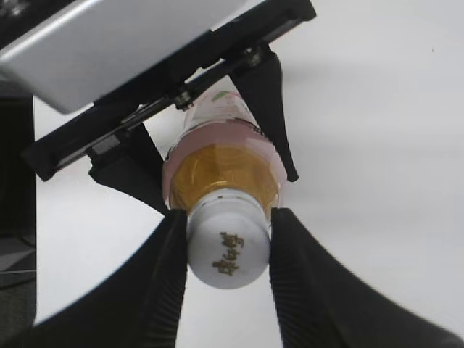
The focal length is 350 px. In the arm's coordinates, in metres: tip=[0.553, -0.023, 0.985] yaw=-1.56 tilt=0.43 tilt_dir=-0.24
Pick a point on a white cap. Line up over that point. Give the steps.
White cap: at (228, 249)
Spot straight below the gripper: (230, 235)
Error right in the image ≈ -0.002 m
Error up in the image ≈ -0.002 m
Image right, in the arm's axes = (cos(yaw), sin(yaw)) = (cos(-1.56), sin(-1.56)) = (0.011, -1.000)
Image up, in the arm's axes = (-sin(yaw), cos(yaw)) = (1.000, 0.011)
Move = error right × image right + error up × image up = -0.002 × (0.011, -1.000) + (-0.002) × (1.000, 0.011) = (-0.002, 0.002) m
New position = tip + move = (0.553, -0.023) + (-0.002, 0.002) = (0.551, -0.021) m
Length of the move = √((-0.002)² + 0.002²) = 0.003 m
Lined up before the move (within 0.02 m)? 0.003 < 0.02, so yes
